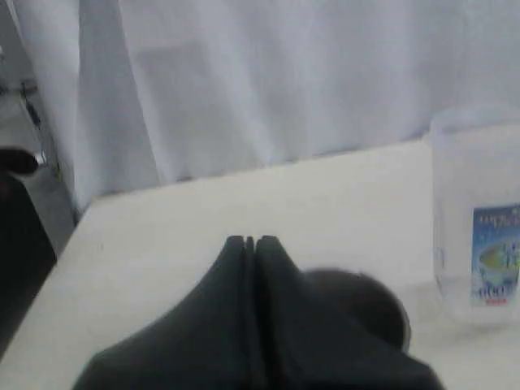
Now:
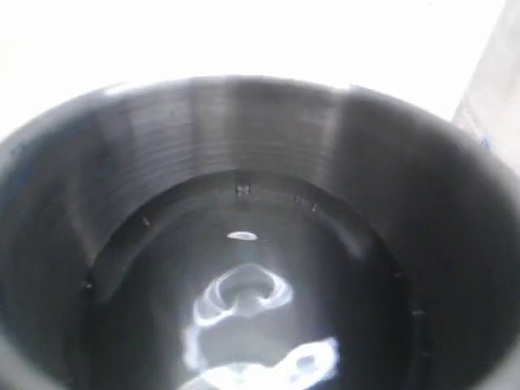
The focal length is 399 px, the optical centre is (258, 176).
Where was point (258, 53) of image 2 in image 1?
[331, 211]
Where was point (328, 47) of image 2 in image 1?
[376, 202]
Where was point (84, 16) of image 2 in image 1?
[227, 201]
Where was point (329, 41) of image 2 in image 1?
[376, 198]
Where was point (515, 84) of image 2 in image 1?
[444, 222]
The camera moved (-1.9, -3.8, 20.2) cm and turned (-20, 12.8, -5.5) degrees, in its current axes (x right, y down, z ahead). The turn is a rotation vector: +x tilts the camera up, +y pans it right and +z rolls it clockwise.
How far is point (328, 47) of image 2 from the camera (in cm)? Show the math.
Match in image 1: (376, 202)
Lens distortion: small
Corrected for the turn = (376, 202) rotated by (20, -12.8, 5.5) degrees = (289, 68)
Parallax in x = 289 - 328 = -39 px
Pixels from centre = 289 - 258 = 31 px
Depth = (focal length * move right - pixels from centre * move ahead) / parallax = (399 * (-1.9) - 31 * 20.2) / (-39) = (-758.1 - 626.2) / (-39) = -1384.3 / (-39) = 35.5 cm
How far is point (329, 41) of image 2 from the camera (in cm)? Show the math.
Match in image 1: (376, 198)
Lens distortion: small
Corrected for the turn = (376, 198) rotated by (20, -12.8, 5.5) degrees = (290, 64)
Parallax in x = 290 - 329 = -39 px
Pixels from centre = 290 - 258 = 32 px
Depth = (focal length * move right - pixels from centre * move ahead) / parallax = (399 * (-1.9) - 32 * 20.2) / (-39) = (-758.1 - 646.4) / (-39) = -1404.5 / (-39) = 36.0 cm
